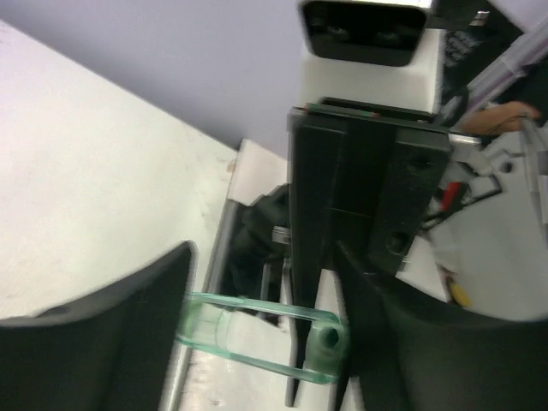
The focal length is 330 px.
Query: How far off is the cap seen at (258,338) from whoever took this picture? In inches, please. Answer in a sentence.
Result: The distance between the lens and the cap seen at (258,338) is 18.6 inches.
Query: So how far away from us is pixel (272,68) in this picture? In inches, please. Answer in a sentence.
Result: Pixel (272,68) lies at roughly 24.7 inches from the camera.
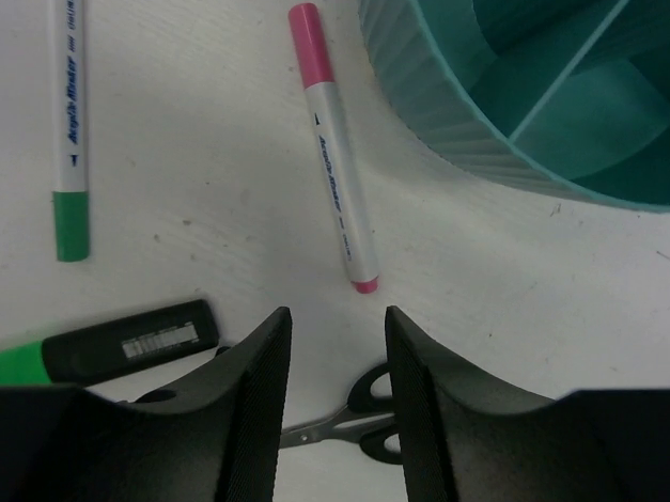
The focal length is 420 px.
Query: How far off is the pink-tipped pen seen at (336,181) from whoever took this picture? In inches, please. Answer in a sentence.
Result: The distance between the lens and the pink-tipped pen seen at (336,181) is 7.2 inches.
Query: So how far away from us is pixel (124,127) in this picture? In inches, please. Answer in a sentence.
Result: Pixel (124,127) lies at roughly 7.0 inches from the camera.
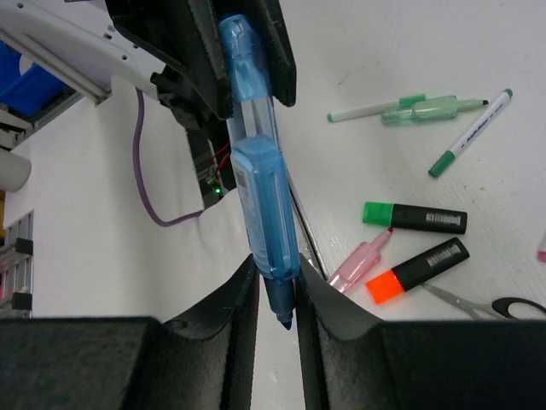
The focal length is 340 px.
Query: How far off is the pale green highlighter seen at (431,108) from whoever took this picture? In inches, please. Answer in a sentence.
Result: The distance between the lens and the pale green highlighter seen at (431,108) is 15.3 inches.
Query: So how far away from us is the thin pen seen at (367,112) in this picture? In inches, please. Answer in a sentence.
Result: The thin pen seen at (367,112) lies at roughly 16.8 inches from the camera.
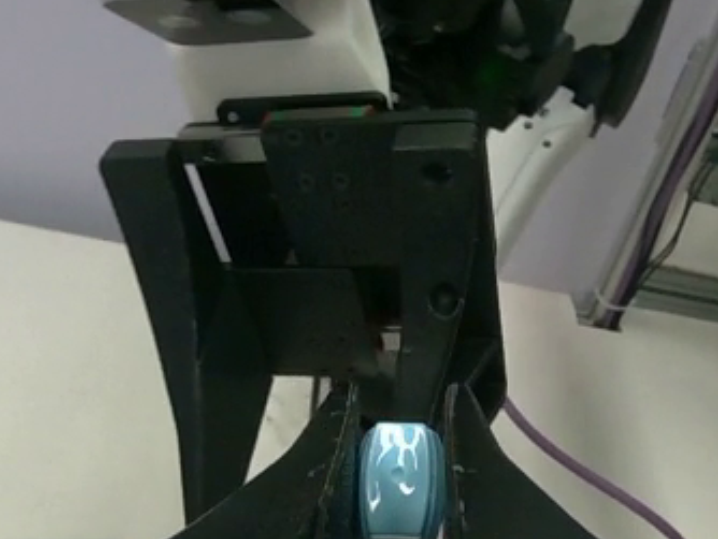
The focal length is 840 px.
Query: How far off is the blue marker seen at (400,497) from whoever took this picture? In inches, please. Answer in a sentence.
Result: The distance between the lens and the blue marker seen at (400,497) is 5.1 inches.
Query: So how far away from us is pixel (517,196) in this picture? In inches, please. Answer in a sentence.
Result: Pixel (517,196) lies at roughly 21.8 inches from the camera.
